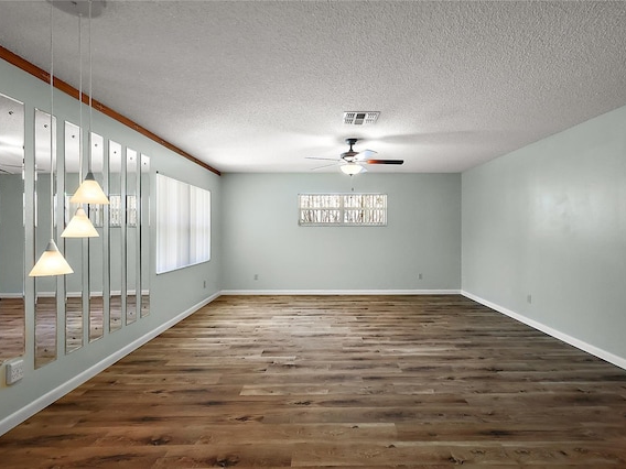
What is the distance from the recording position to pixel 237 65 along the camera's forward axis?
100 inches

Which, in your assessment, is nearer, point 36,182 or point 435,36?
point 435,36

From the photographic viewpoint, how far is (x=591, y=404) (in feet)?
8.55

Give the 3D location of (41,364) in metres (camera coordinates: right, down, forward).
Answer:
(-2.06, 0.99, 2.69)

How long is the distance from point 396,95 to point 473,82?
63 cm

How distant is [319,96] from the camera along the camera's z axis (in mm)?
3096

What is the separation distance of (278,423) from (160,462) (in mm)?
752

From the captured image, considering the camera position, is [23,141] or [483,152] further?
[483,152]

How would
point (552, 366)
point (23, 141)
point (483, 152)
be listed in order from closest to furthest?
point (23, 141)
point (552, 366)
point (483, 152)

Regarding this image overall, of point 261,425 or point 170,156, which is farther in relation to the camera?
point 170,156

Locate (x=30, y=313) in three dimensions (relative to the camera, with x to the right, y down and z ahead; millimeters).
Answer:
(-2049, 572, 2578)

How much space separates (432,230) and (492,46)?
534 cm

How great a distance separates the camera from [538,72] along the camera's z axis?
258 cm

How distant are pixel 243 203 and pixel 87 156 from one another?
419cm

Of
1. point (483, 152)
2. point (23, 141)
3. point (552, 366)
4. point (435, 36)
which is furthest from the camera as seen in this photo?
point (483, 152)

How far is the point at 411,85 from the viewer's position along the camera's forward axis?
2832 millimetres

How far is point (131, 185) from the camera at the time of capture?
394cm

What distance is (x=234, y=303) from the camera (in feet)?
21.3

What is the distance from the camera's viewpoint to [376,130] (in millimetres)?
4110

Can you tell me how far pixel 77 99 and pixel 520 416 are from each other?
4.44 metres

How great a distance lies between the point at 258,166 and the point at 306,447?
5.23 metres

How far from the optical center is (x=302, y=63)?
8.20 feet

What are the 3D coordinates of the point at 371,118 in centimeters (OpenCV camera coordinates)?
(63, -124, 366)
